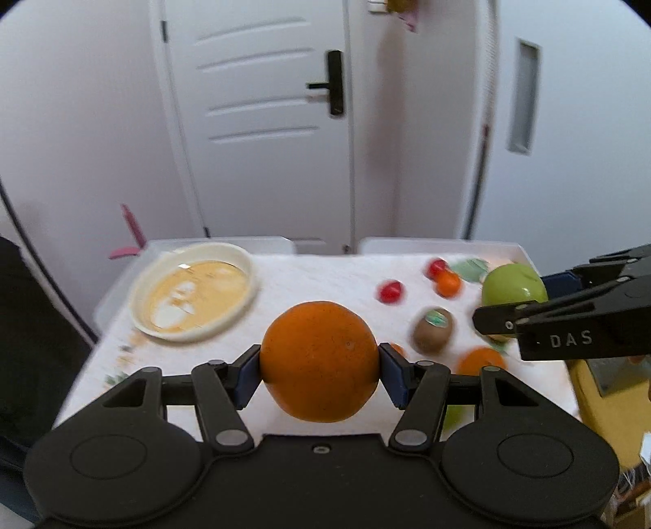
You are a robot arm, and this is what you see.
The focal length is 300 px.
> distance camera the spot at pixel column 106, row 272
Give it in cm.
86.8cm
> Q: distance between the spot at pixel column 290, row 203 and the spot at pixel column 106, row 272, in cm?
86.2cm
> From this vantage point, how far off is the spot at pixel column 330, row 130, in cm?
114.6cm
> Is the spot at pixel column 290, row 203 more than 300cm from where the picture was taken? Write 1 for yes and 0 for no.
0
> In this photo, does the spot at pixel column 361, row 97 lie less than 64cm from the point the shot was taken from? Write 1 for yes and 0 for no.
0
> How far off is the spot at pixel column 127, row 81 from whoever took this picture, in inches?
31.6in
